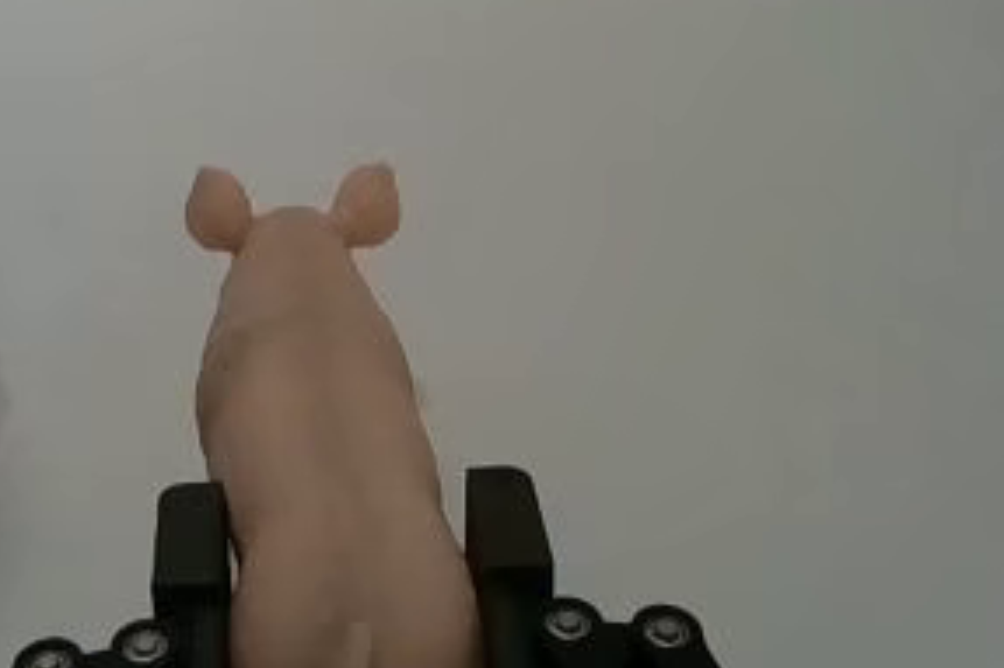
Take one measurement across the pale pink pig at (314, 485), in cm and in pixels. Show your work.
True span ≈ 2.5 cm
Edge pixels: (229, 495), (438, 472)
Span in pixels = √((438 - 229)² + (495 - 472)²) = 210 px
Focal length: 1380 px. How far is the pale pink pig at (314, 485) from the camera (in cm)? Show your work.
Depth = focal length · true span / span in pixels = 1380 · 2.5 / 210 = 16.4 cm
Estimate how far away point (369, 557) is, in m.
0.157
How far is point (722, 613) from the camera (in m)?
0.204
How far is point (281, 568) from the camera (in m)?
0.157
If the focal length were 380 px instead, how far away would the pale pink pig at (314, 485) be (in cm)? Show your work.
Depth = focal length · true span / span in pixels = 380 · 2.5 / 210 = 4.5 cm
